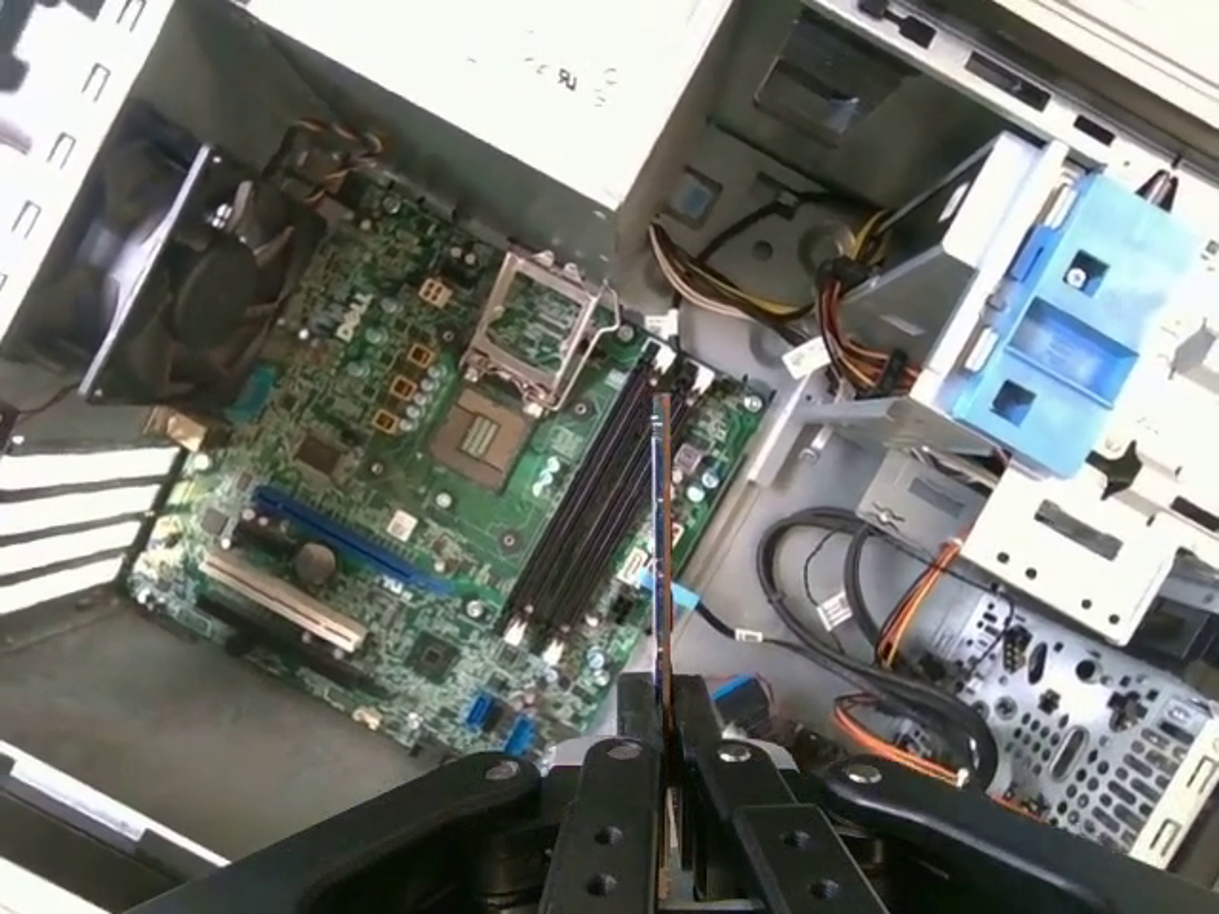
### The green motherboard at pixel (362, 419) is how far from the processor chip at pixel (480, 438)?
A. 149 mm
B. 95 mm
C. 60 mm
C.

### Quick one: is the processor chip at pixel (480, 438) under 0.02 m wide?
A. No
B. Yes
A.

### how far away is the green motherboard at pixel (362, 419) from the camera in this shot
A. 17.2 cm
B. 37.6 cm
B.

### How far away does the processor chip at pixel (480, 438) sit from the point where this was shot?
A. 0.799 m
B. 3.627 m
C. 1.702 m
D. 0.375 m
D.

